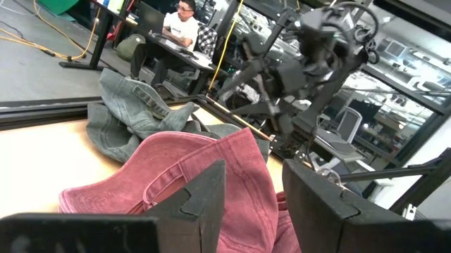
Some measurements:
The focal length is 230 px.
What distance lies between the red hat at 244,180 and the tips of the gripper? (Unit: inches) 6.0 inches.
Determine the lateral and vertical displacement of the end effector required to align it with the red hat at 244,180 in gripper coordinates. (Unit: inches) 0.3 inches right, 3.4 inches down.
